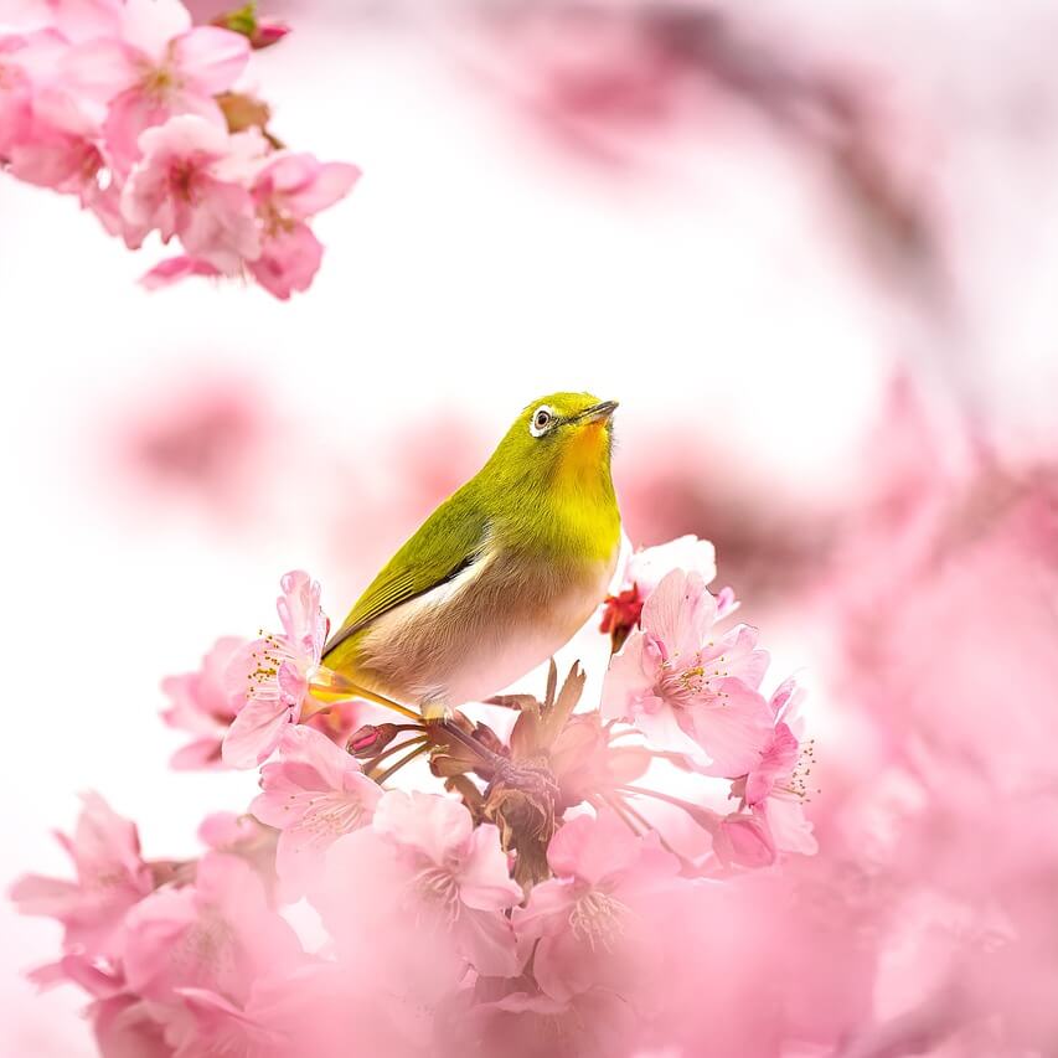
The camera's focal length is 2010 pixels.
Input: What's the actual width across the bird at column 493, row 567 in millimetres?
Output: 40 mm.
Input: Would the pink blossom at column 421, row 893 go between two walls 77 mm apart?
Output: Yes.
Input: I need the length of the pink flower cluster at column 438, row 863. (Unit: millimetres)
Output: 157 mm.
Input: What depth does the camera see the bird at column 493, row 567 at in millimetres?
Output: 428 mm.
